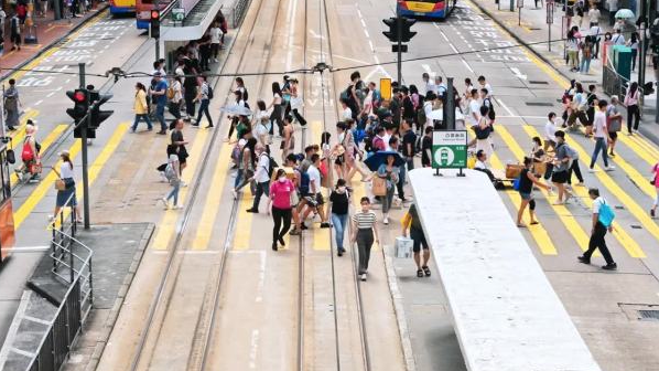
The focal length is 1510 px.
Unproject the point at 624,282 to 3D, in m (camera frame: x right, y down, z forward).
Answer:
(5.18, 1.69, 26.65)

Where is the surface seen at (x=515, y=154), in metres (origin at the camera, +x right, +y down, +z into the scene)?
(4.60, -0.78, 37.55)

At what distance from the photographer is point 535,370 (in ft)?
55.2

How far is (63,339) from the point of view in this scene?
21881 mm

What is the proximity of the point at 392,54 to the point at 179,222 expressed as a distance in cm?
2385

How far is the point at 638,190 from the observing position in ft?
111

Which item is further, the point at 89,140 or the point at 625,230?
the point at 89,140

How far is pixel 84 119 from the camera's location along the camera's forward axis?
29.3 meters

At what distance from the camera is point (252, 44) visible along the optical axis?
55.5 metres

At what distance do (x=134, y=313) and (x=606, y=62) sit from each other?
26910 mm

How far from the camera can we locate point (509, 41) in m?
58.8

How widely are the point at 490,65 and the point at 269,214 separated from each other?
74.0 ft

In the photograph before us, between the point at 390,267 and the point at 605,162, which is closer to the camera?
the point at 390,267

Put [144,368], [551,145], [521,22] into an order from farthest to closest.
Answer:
[521,22] → [551,145] → [144,368]

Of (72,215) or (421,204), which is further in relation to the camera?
(72,215)

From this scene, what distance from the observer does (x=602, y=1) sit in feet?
225

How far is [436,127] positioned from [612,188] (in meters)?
4.52

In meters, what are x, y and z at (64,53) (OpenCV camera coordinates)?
(-9.55, -4.74, 54.47)

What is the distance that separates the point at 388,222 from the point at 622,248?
15.2ft

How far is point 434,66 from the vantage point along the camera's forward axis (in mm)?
51231

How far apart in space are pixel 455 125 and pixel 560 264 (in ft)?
28.7

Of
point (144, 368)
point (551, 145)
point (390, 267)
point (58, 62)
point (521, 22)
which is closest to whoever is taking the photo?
point (144, 368)

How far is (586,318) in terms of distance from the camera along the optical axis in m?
24.5
